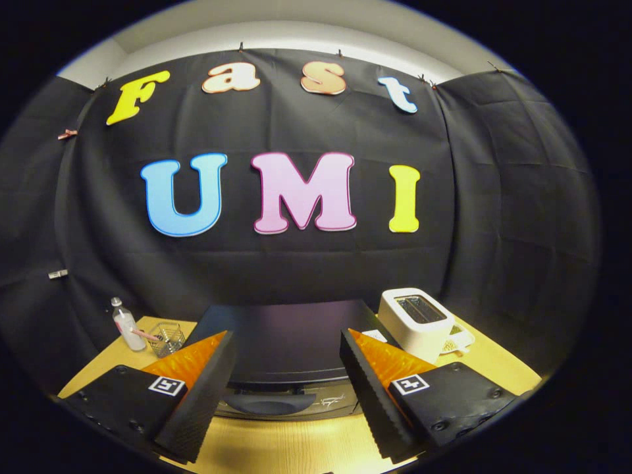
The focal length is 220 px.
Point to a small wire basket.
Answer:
[167, 338]

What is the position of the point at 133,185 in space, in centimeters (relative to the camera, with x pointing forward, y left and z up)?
(55.0, 64.7, 22.6)

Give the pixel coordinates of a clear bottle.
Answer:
[126, 324]

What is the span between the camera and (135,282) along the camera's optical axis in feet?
1.883

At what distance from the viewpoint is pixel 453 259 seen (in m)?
0.923

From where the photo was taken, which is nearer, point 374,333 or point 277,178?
point 374,333

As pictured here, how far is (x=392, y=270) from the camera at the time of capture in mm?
838

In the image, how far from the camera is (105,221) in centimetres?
49.3

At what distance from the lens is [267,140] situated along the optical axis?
66.9 centimetres

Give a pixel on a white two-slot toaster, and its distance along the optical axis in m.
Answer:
(417, 319), 0.391 m

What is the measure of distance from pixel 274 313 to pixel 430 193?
0.859 metres

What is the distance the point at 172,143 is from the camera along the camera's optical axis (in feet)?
1.884

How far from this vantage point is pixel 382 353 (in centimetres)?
10.1

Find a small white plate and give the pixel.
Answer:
(458, 342)

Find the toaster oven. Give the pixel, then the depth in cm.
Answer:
(285,309), 38.8 cm

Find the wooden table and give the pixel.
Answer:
(288, 447)

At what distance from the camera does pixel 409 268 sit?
33.98 inches

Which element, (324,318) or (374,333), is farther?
(324,318)

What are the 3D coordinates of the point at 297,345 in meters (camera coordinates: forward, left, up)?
(0.277, 0.023, -0.180)

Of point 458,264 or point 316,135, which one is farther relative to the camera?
point 458,264

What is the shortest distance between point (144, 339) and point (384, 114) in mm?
1298

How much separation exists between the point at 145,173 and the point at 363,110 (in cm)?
89.9

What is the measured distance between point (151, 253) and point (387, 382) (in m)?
0.802
